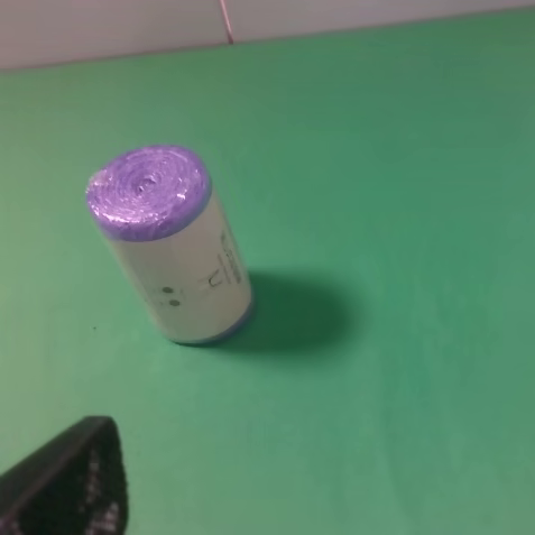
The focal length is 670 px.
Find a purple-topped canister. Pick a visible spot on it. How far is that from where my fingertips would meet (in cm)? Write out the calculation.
Where the fingertips would meet: pixel (382, 443), depth: about 12.0 cm
Purple-topped canister: pixel (153, 201), depth: about 35.1 cm
Forward = object depth - fingertip depth = 35.1 - 12.0 = 23.1 cm
Right of the fingertips: about -11.0 cm
Down from the fingertips: about -6.6 cm
Total distance = sqrt(forward^2 + right^2 + down^2) = sqrt(23.1^2 + (-11.0)^2 + (-6.6)^2) = 26.4 cm
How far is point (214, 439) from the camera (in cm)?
38.9
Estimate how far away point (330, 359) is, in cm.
41.8
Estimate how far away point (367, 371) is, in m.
0.410
